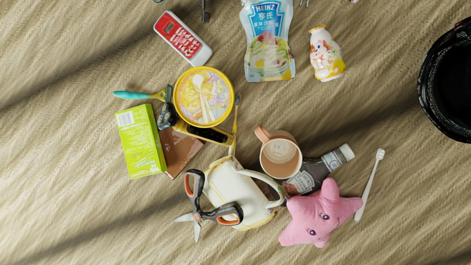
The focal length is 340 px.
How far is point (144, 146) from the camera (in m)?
0.75
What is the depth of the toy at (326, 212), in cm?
73.6
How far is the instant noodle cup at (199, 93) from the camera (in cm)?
69.6
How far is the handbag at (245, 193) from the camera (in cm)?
71.2
